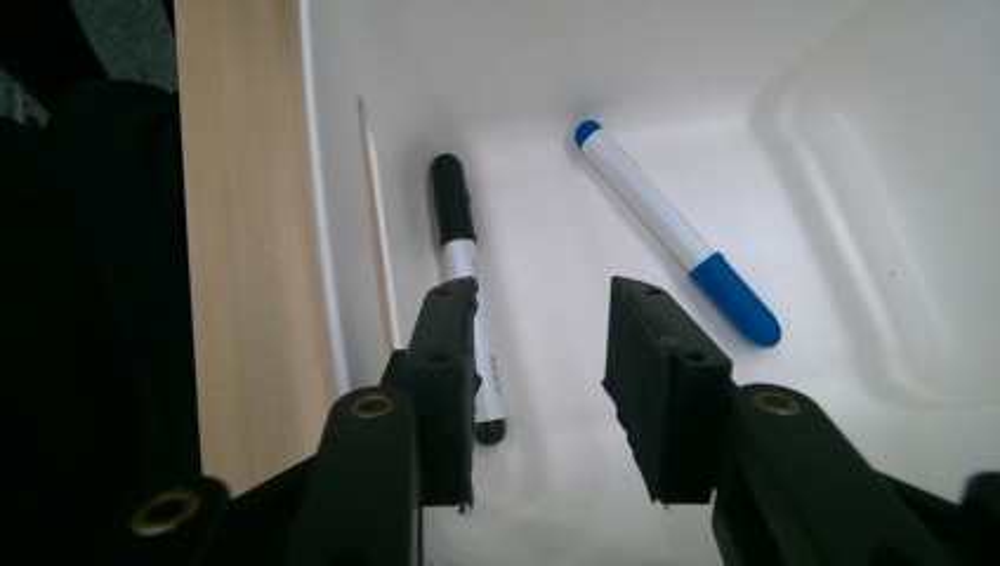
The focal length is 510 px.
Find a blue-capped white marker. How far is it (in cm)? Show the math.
Position in the image: (678, 237)
Opposite edges: (581, 123), (775, 345)
Span in pixels = √((775 − 581)² + (345 − 123)²) = 295 px
Real span ≈ 13.9 cm
Distance from the camera = focal length × real span / span in pixels = 510 × 13.9 / 295 = 24.0 cm
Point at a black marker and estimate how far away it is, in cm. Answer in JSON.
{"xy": [451, 203], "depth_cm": 23.2}
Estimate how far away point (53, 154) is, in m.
0.302
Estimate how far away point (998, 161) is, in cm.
20.9
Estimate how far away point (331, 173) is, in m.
0.104
